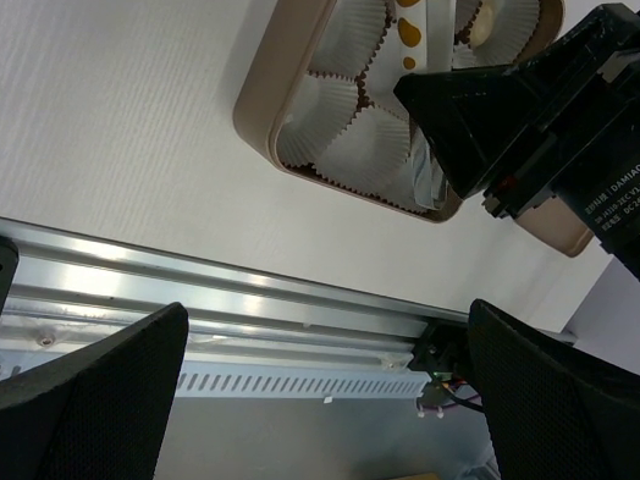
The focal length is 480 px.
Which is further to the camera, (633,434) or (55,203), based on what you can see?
(55,203)

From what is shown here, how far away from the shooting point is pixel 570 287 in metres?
0.69

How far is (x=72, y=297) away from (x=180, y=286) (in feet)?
0.23

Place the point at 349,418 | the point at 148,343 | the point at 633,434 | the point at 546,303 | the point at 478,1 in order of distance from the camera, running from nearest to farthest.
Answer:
the point at 633,434 < the point at 148,343 < the point at 478,1 < the point at 349,418 < the point at 546,303

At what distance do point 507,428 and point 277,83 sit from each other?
8.69 inches

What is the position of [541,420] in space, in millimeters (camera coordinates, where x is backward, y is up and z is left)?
(-91, -36, -44)

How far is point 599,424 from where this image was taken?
71mm

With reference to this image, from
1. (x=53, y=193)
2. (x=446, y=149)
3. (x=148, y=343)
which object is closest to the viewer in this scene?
(x=148, y=343)

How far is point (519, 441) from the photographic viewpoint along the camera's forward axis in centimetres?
10.3

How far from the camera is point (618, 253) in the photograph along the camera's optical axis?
0.20 m

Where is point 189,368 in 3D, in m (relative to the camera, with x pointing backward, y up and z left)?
(-0.391, -0.106, 0.107)

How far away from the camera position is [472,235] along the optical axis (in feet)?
1.65

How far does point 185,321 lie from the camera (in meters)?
0.15

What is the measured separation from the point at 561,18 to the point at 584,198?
20.4cm

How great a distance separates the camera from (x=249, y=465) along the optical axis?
0.49m

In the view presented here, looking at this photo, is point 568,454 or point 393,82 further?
point 393,82

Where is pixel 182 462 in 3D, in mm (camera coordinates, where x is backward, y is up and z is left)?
(-440, -208, 129)

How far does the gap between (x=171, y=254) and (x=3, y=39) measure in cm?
15.7

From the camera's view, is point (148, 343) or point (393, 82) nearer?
point (148, 343)

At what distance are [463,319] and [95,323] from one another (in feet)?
1.36

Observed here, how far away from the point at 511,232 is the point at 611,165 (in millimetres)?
364

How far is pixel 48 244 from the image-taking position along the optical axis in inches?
11.46

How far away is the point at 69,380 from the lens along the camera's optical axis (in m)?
0.09
